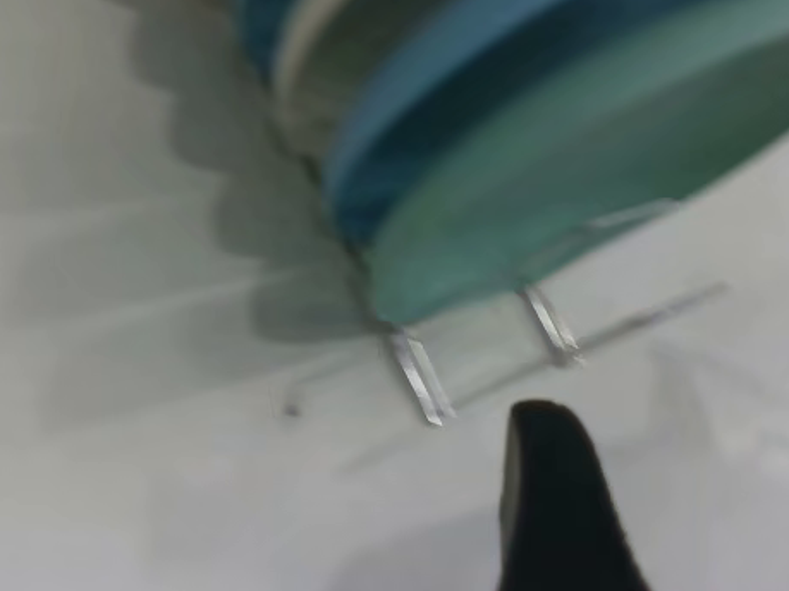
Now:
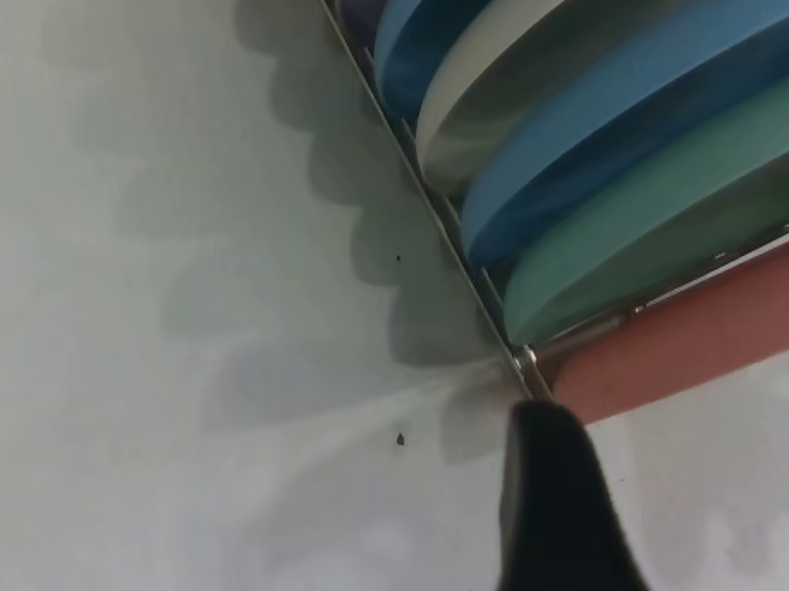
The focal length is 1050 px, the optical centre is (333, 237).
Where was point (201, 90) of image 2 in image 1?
[59, 50]
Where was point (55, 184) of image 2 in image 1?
out of view
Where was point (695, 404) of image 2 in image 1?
[597, 352]
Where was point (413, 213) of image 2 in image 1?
[297, 172]
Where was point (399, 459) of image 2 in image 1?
[286, 429]
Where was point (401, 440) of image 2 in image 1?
[290, 411]
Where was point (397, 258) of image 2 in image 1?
[281, 220]
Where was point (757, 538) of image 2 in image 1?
[662, 484]
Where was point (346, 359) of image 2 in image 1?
[227, 329]
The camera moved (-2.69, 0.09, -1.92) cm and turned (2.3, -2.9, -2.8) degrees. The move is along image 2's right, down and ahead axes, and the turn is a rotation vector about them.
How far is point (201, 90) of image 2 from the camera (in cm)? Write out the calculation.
Match in image 1: (59, 50)
Lens distortion: small
With the camera's turn undone = (59, 50) rotated by (-2.3, 2.9, 2.8) degrees = (125, 83)
Disparity in x = 125 − 201 = -76 px
Pixels from centre = 125 − 333 = -208 px
Depth = (focal length × move right − pixels from centre × move ahead) / disparity = (1050 × (-2.69) − (-208) × (-1.92)) / (-76) = (-2824.5 − 399.36) / (-76) = -3223.86 / (-76) = 42.4 cm
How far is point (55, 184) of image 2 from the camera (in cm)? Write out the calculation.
Match in image 1: out of view, so can't triangulate
Depth ≈ 37.6 cm
